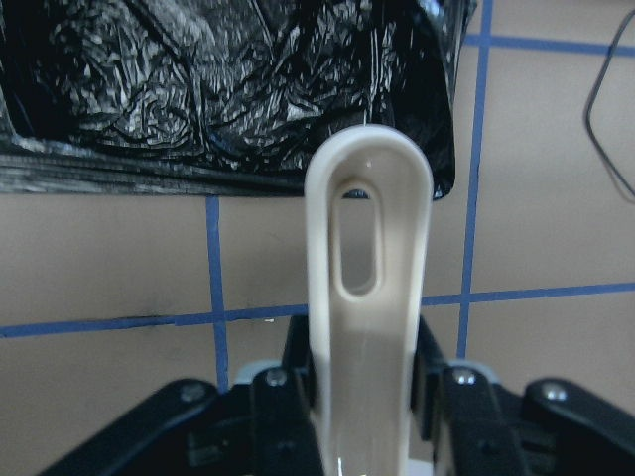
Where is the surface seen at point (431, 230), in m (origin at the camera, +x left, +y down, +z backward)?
(-0.102, -0.006, -0.428)

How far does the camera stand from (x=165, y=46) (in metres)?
0.35

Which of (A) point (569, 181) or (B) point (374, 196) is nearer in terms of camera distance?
(B) point (374, 196)

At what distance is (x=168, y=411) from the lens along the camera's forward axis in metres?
0.10

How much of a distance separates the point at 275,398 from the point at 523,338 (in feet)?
1.39

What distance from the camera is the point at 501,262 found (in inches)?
17.45

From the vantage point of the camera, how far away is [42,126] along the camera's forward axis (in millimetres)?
341

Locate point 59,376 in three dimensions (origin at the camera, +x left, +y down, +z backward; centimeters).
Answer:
(21.5, 11.4, -37.4)

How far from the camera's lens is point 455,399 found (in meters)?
0.10

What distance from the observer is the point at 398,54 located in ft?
1.22

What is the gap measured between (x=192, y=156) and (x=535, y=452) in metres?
0.33

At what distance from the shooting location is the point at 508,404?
109 millimetres

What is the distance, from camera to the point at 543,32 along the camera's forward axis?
0.42m

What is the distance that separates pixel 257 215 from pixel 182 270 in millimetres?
77

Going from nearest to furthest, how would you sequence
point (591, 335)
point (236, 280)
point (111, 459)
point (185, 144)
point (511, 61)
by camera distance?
point (111, 459)
point (185, 144)
point (236, 280)
point (511, 61)
point (591, 335)

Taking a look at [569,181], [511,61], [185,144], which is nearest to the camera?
[185,144]

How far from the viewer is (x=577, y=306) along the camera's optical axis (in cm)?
47.3

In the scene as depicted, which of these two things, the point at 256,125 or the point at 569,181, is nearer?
the point at 256,125

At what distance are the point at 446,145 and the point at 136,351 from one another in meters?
0.31

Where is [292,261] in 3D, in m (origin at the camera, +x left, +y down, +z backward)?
(0.026, 0.021, -0.396)

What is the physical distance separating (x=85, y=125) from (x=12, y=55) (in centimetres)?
6.6

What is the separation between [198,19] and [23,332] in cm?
28.4

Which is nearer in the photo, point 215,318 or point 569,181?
point 215,318
